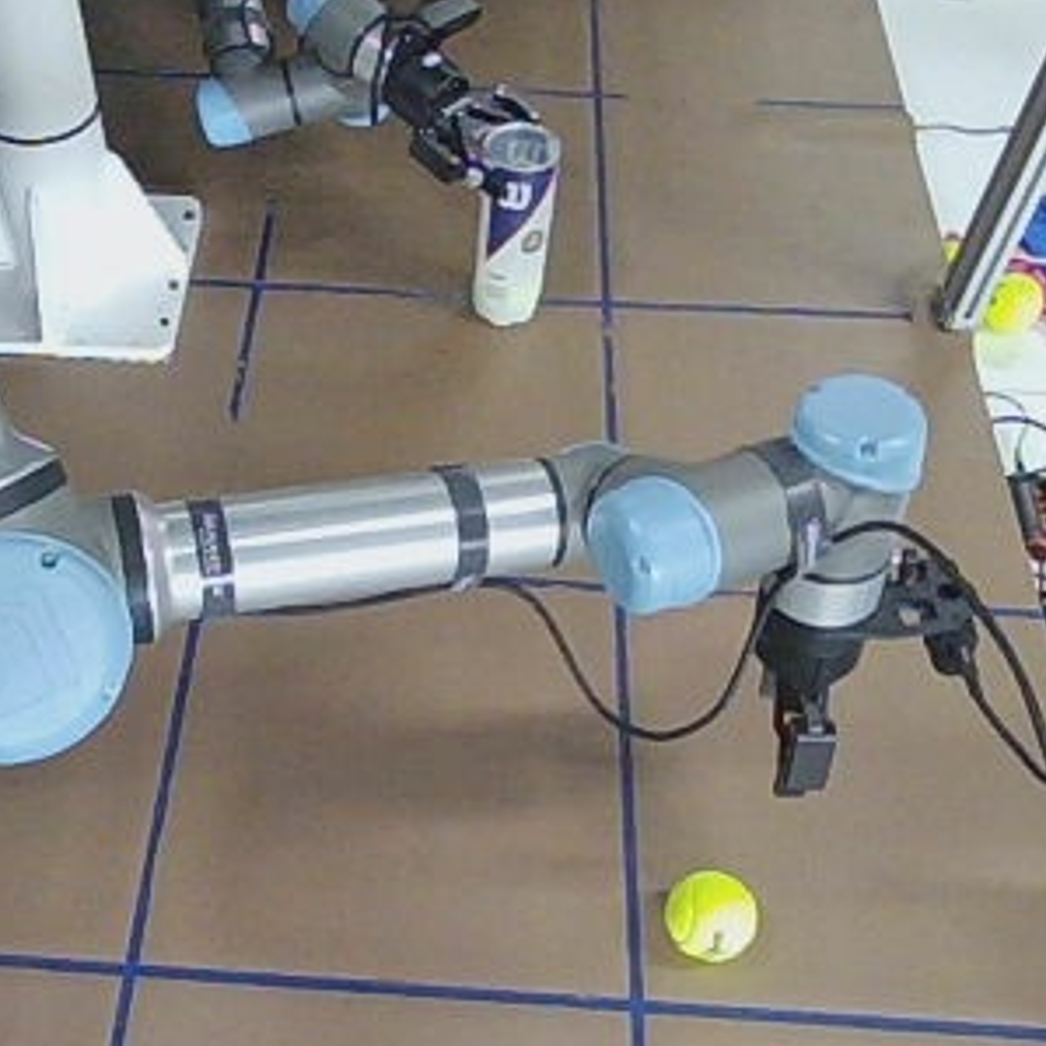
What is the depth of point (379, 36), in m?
1.30
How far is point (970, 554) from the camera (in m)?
1.26
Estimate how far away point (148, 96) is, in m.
1.70
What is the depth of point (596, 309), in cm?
145.4
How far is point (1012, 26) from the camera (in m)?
1.97
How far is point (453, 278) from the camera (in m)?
1.49
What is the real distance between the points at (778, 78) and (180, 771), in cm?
125.1
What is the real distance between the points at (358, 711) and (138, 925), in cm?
26.6
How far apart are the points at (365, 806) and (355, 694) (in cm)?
11.3
